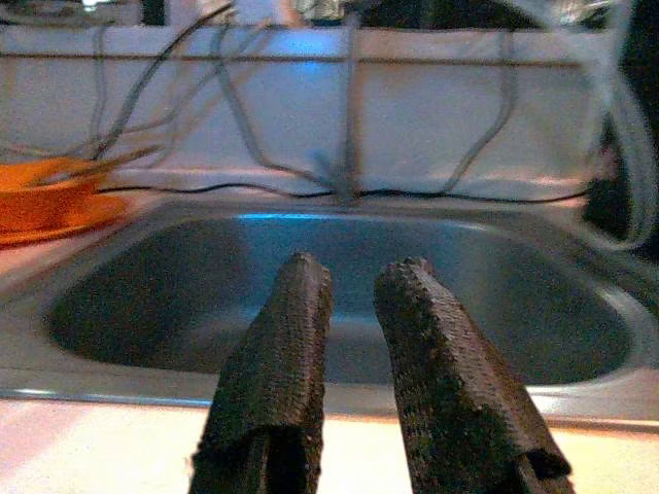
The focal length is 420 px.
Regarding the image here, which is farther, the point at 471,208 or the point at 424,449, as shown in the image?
the point at 471,208

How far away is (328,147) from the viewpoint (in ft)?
1.992

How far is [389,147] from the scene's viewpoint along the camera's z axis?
2.008 ft

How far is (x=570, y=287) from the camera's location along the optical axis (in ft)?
1.263

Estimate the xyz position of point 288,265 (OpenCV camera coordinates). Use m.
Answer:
(-0.009, 0.005, 0.095)

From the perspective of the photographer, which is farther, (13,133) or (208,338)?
(13,133)

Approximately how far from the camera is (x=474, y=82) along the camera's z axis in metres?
0.566

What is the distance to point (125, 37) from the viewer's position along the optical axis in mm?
570

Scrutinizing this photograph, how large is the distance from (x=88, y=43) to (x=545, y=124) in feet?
2.158

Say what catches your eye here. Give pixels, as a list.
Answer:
- sink (340, 300)

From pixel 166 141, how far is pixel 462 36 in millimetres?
450

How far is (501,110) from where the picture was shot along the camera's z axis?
0.576 meters

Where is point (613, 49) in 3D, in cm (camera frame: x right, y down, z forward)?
(31.6, -21.1, 44.7)

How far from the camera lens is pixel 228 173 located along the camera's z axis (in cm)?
64.5

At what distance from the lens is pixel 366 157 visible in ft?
2.039

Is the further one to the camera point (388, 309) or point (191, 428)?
point (191, 428)

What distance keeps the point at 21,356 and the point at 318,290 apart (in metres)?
0.261

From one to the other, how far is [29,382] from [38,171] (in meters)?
0.426
